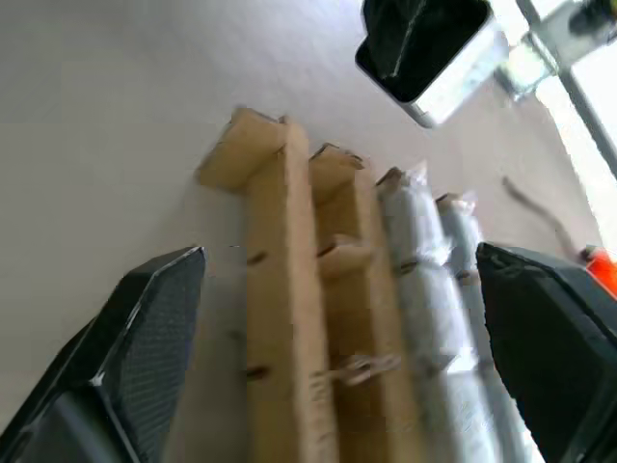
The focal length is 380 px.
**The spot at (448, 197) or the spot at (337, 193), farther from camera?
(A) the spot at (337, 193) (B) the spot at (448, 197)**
(B)

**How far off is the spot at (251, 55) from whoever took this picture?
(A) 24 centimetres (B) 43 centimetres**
(A)

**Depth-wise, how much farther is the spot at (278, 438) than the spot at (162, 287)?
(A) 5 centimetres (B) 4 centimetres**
(A)

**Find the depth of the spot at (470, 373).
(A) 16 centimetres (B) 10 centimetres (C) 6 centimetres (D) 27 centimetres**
(A)

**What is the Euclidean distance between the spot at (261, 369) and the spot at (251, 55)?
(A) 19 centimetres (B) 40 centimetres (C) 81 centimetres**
(A)

